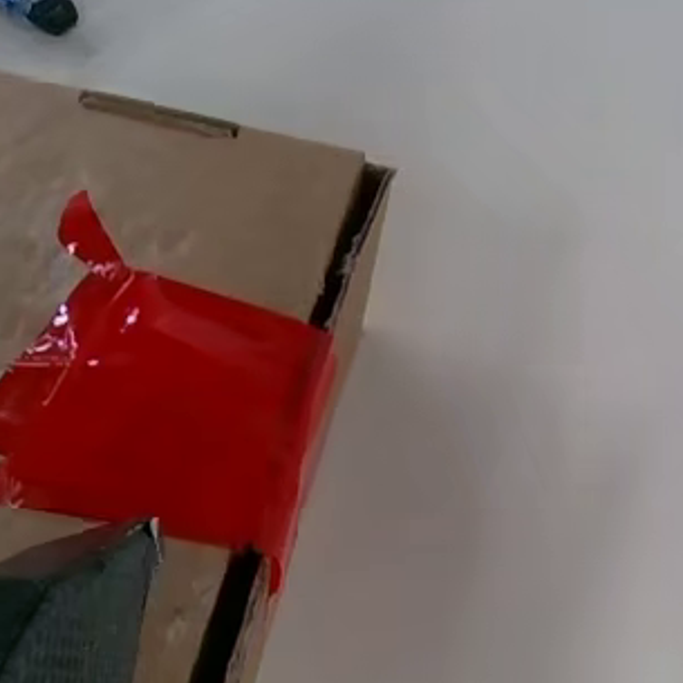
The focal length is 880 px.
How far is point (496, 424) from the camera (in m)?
0.225
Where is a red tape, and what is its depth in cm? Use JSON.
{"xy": [164, 399], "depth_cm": 14.0}
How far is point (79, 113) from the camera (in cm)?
17.0
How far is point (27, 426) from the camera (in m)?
0.136
